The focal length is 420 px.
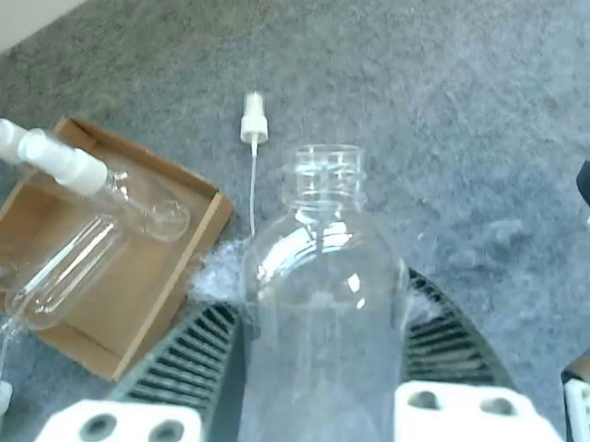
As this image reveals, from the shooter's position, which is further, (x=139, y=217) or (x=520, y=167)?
(x=139, y=217)

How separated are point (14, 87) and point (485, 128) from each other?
0.441m

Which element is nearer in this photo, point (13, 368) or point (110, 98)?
point (13, 368)

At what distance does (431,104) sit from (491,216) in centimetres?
10.5

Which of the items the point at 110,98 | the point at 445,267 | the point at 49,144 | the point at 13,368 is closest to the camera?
the point at 49,144

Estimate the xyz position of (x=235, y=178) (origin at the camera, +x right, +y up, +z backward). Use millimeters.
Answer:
(-51, 36, -358)

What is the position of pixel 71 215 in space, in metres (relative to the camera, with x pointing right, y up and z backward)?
(-0.196, 0.005, -0.368)

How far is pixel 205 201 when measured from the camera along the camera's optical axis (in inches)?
13.94

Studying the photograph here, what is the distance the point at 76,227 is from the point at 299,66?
0.242 meters

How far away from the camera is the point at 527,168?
32.6cm

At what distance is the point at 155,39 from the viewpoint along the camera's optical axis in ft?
1.314

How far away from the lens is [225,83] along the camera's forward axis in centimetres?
38.0

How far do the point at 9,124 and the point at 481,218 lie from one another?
325 mm

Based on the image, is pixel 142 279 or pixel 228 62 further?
pixel 228 62

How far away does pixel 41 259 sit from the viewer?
357mm

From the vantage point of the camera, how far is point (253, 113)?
0.355 m

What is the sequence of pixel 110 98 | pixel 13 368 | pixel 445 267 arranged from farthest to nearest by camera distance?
pixel 110 98 > pixel 13 368 > pixel 445 267

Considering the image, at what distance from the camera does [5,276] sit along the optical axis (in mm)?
339

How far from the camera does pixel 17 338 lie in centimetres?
35.2

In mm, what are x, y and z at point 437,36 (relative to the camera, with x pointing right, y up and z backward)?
(124, 159, -362)

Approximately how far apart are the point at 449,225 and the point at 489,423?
0.269 meters

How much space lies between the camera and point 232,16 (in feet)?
1.295

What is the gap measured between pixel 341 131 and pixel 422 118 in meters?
0.067
